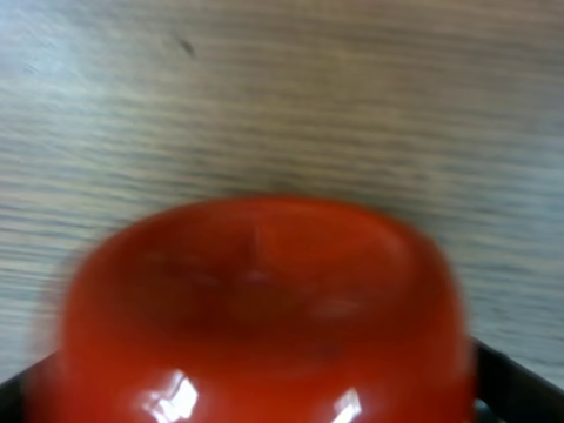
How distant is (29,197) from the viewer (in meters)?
0.09

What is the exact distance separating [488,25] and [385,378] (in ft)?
0.25

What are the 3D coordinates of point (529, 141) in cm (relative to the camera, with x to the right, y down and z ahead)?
(5.7, -1.6, 8.7)

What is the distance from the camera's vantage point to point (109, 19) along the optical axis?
83mm

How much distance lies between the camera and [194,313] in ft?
0.26

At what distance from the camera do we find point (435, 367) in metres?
0.08

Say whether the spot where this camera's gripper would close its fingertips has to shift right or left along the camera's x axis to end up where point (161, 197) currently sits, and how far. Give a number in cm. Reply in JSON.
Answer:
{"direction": "left", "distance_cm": 2.8}

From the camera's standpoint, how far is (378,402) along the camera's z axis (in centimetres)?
7.4

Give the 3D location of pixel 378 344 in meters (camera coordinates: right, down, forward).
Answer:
(0.020, 0.027, 0.078)

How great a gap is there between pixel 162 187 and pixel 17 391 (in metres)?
0.05

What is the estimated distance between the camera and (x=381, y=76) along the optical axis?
0.09 meters

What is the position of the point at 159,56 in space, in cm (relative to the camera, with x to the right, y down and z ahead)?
(-2.7, -3.5, 8.5)

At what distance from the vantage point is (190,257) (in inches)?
3.38

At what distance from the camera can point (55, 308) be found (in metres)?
0.10

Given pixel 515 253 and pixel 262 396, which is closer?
pixel 262 396

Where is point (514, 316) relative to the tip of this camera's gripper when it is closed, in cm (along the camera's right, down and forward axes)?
(6.1, -0.7, 0.3)

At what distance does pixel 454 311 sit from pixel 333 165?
45 mm

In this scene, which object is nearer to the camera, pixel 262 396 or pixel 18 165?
pixel 262 396

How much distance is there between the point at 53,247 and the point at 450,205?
0.10 meters

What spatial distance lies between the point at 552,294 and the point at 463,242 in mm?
28

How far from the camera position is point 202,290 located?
3.23 inches

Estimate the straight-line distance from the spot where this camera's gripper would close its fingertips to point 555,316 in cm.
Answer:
7.2
